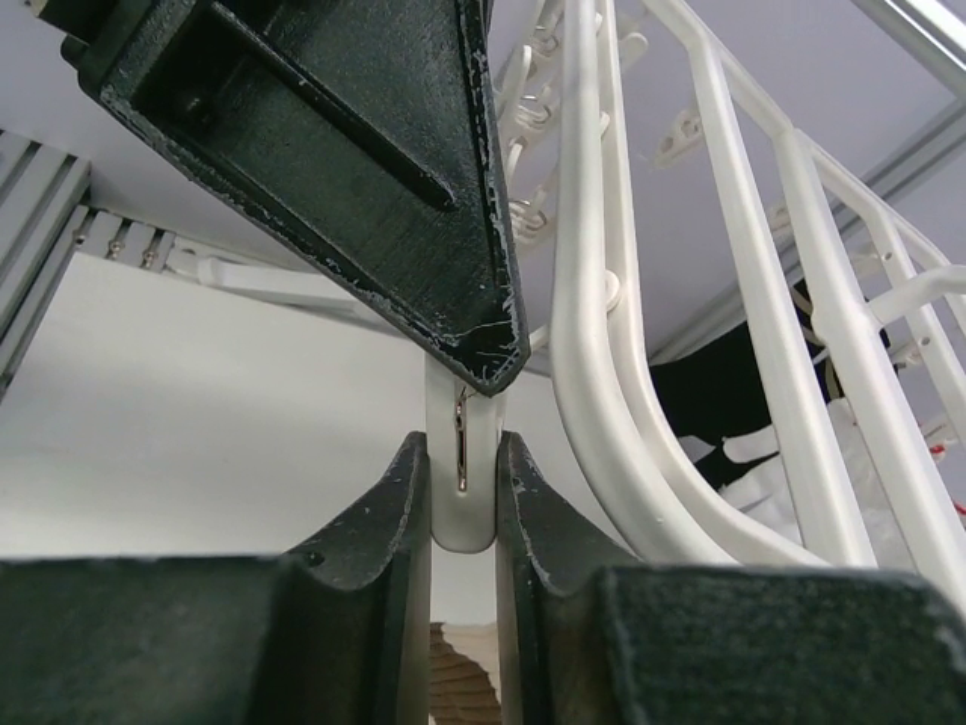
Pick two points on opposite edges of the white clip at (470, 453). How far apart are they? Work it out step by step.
Physical span ≈ 1.4 cm
Endpoints: (429, 453), (497, 453)
Span in the image = 497 − 429 = 68 px
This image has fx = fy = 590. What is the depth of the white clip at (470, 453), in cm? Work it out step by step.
Depth = focal length × physical span / span in the image = 590 × 1.4 / 68 = 12.1 cm
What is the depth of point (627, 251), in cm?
15.4
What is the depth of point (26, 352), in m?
0.458
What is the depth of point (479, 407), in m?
0.125
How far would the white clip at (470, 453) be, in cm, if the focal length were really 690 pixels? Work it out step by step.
Depth = focal length × physical span / span in the image = 690 × 1.4 / 68 = 14.2 cm
